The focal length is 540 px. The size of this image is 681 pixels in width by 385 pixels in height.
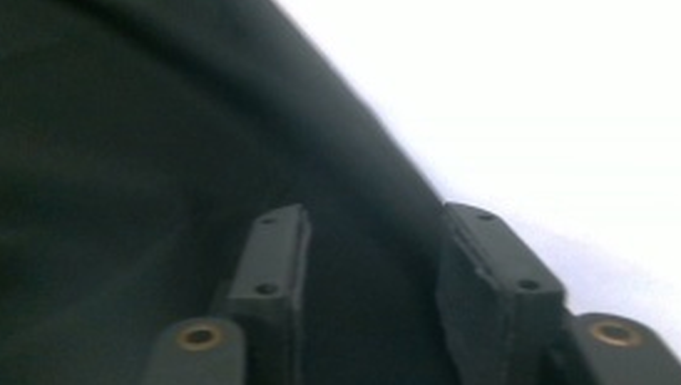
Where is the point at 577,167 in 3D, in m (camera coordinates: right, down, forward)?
(0.069, -0.007, 0.160)

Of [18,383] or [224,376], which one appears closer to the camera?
[224,376]

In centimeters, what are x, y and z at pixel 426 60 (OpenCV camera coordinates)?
(2.9, -4.5, 18.7)

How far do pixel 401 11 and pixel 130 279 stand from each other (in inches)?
5.21

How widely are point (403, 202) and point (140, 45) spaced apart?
11.7 cm

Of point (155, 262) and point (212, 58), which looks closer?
point (155, 262)

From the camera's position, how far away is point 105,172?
17.6 centimetres

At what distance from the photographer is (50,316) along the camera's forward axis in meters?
0.148

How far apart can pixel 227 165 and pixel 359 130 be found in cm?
4.5

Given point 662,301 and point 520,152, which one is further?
point 520,152

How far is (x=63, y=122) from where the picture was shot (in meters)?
0.187

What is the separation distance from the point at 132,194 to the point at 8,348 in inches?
2.23

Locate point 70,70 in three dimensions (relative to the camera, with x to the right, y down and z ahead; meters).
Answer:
(-0.100, -0.045, 0.199)

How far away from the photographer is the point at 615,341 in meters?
0.068

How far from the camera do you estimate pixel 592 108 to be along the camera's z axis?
0.171 metres

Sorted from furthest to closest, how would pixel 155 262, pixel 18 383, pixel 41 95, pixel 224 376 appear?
1. pixel 41 95
2. pixel 155 262
3. pixel 18 383
4. pixel 224 376

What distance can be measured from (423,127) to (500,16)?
0.057 meters

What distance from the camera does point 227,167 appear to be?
177 millimetres

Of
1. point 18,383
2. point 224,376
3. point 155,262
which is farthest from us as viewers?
point 155,262

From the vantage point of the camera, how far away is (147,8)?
0.206m

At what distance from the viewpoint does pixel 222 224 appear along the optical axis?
168 mm

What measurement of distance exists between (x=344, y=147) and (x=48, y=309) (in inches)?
3.92

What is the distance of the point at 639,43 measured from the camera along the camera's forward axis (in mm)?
183
